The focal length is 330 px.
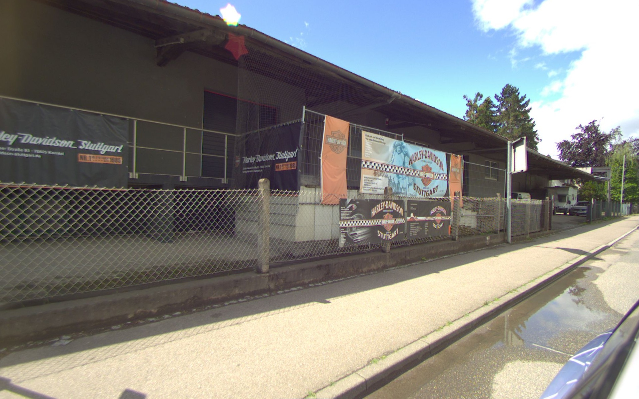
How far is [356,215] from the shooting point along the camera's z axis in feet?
19.0

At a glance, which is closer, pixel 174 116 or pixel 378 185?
pixel 378 185

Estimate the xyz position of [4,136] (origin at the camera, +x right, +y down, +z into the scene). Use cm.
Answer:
(-507, -93, 539)

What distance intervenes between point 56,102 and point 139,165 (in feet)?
6.64

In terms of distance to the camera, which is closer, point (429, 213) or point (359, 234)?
point (359, 234)

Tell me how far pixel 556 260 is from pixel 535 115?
61.1 m

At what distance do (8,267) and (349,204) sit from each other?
5.06 metres

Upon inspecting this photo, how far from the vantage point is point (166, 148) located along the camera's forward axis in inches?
342

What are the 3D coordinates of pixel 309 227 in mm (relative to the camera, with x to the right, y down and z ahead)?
(-112, 600, 6543)

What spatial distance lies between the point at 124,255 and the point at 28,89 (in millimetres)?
4198

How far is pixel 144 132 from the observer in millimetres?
8330

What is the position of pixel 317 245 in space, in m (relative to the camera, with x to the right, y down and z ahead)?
(0.05, 0.98, 6.77)

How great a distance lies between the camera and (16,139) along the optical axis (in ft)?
18.0

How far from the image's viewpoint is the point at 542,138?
2271 inches

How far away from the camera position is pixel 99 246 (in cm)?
643

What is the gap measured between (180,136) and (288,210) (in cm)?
429

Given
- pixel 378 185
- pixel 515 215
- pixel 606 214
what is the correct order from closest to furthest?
pixel 378 185 → pixel 515 215 → pixel 606 214

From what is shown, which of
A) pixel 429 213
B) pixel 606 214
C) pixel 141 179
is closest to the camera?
pixel 141 179

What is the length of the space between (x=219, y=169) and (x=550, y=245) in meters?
10.7

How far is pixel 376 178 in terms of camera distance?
8.01 metres

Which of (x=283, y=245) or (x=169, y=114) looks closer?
(x=283, y=245)

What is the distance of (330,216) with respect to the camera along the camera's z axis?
22.7 feet

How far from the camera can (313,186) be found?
21.8 feet
